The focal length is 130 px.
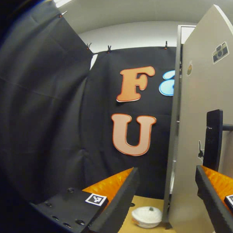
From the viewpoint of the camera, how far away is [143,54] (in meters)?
1.020

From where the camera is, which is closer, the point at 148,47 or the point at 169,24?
the point at 148,47

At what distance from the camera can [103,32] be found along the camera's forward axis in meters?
2.137

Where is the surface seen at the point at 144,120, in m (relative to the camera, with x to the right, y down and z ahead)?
(0.213, 0.035, 0.914)

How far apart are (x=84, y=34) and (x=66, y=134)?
112.31 inches

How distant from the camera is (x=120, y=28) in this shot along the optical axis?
1942 mm

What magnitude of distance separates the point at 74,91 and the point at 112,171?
0.818 meters

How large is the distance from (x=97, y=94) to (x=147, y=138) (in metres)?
0.581

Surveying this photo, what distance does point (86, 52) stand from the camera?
102.8 centimetres

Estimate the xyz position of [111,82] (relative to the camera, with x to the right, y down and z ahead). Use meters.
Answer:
(-0.061, -0.334, 1.067)

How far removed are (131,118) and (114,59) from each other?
67.8cm

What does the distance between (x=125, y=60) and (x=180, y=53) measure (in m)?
0.749

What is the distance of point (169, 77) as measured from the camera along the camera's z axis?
34.41 inches

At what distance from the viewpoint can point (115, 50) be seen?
1.148 meters

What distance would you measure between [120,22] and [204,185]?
3012 millimetres

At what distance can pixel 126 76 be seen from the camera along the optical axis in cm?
102.9

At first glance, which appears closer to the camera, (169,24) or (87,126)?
(87,126)

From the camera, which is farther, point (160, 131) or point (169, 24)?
point (169, 24)

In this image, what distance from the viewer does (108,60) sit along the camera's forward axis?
1.133 meters

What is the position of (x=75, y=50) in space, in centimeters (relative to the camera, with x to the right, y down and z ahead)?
(-40.9, -58.9, 87.1)

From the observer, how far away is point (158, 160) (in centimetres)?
85.7
